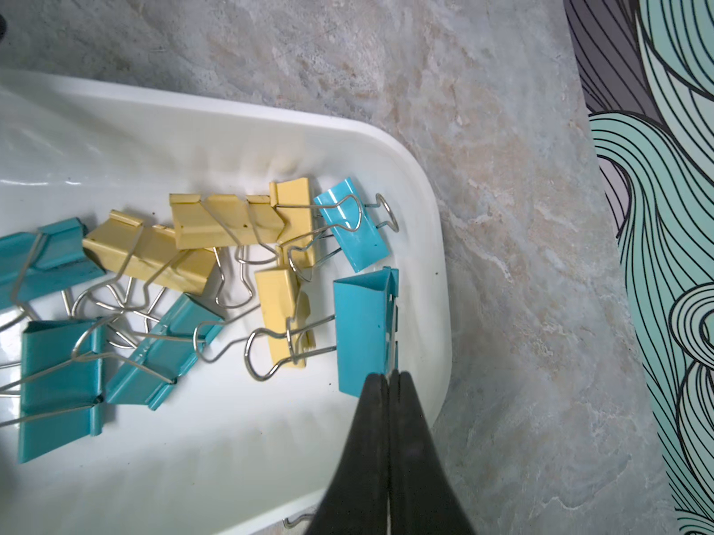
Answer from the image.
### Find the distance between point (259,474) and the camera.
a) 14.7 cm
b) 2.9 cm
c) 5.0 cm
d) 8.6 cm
a

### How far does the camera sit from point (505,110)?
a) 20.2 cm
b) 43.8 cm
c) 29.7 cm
c

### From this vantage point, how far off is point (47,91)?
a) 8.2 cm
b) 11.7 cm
b

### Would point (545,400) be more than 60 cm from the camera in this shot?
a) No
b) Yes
a

